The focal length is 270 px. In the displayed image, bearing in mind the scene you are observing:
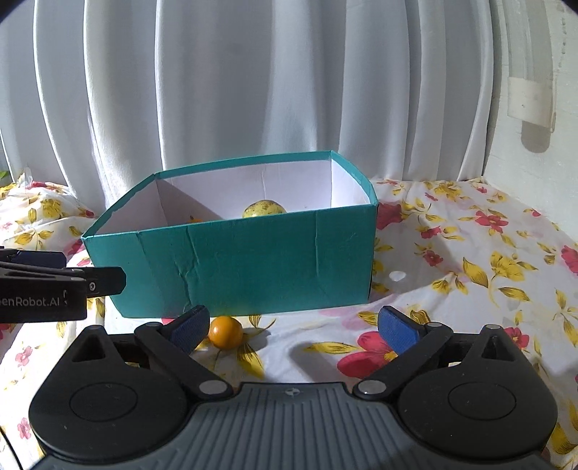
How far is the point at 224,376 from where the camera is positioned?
0.200m

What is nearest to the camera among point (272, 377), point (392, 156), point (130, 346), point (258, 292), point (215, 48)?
point (130, 346)

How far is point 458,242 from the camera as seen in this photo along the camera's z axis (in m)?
0.334

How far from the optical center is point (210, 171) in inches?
14.97

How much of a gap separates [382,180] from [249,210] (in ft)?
1.057

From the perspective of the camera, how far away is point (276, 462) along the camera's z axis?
0.035 metres

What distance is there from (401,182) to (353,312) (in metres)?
0.386

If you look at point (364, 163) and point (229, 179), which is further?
point (364, 163)

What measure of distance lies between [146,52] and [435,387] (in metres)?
0.568

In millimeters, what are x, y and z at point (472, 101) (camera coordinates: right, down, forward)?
(397, -315, 436)

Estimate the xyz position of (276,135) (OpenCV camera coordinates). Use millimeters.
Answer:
(-31, -203, 478)

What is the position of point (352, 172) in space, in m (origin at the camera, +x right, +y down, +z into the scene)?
(0.070, -0.083, 0.305)

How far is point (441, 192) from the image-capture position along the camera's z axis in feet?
1.581

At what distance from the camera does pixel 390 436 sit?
0.131 ft

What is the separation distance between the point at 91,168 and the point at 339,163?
534mm

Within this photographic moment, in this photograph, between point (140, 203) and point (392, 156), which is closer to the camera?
point (140, 203)

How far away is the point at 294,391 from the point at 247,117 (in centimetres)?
48.4

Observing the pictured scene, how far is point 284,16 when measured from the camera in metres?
0.344

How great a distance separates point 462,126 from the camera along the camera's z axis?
1.556ft

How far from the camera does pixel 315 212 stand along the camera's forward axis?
0.205 m

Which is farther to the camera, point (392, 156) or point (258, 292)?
point (392, 156)

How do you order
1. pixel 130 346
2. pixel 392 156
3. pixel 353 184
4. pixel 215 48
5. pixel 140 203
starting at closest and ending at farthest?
pixel 130 346 → pixel 353 184 → pixel 140 203 → pixel 215 48 → pixel 392 156

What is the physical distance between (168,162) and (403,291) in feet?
1.475
